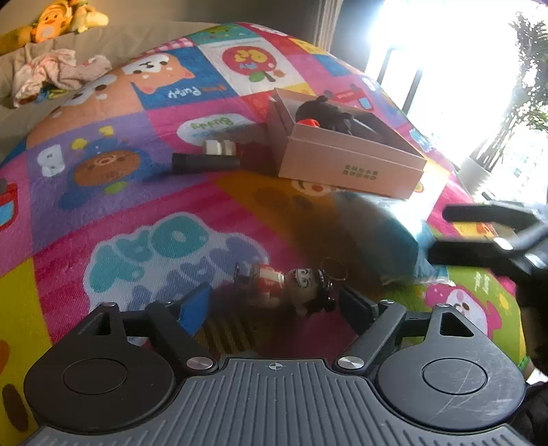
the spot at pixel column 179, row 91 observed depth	37.6 centimetres
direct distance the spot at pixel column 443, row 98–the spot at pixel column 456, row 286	286.1 centimetres
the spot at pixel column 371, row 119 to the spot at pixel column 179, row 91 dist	34.7 centimetres
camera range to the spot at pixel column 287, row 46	56.0 centimetres
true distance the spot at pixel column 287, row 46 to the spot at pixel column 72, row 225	65.3 centimetres
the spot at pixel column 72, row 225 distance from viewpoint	16.8 centimetres
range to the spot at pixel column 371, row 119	42.2 centimetres
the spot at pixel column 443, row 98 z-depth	206.4 centimetres
